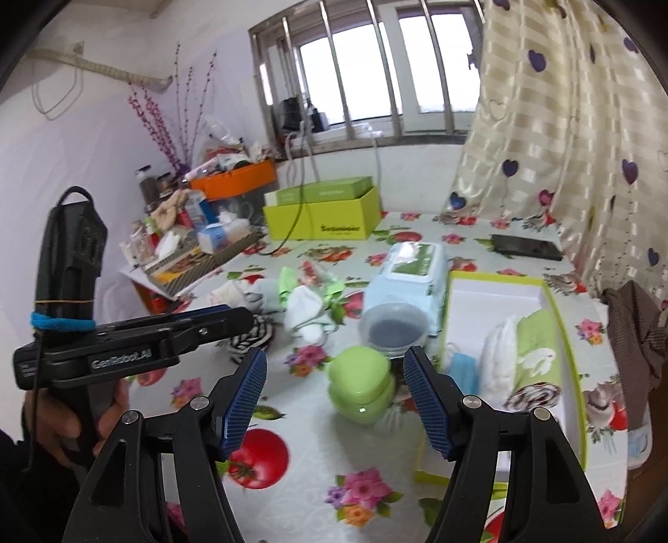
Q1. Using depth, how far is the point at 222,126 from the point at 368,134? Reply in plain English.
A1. About 490 millimetres apart.

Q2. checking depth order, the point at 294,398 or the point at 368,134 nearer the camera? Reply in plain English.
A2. That's the point at 294,398.

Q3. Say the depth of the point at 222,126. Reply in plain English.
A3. Roughly 688 millimetres.

